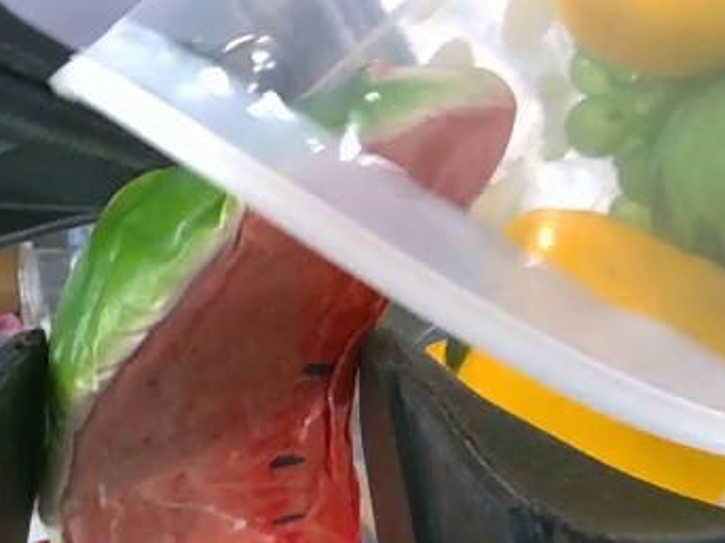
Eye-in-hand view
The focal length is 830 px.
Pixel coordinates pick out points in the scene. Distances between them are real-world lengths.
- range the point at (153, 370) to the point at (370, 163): 0.05 metres
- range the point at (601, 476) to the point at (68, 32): 0.73 metres
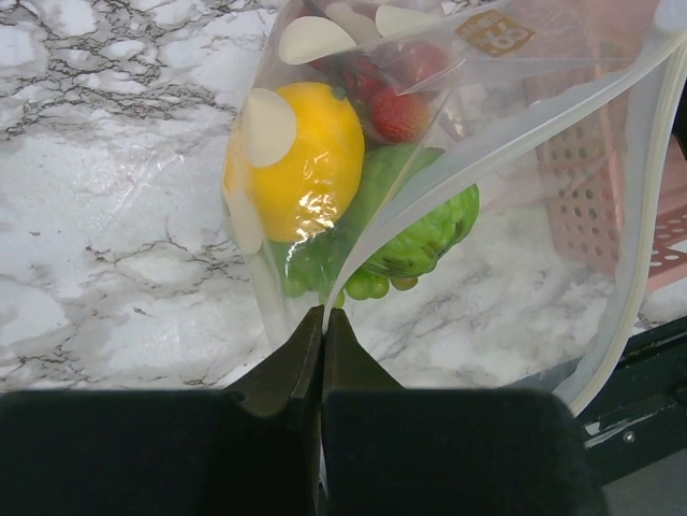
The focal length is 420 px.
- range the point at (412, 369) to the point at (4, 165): 0.33 metres
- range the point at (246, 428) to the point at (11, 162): 0.32 metres
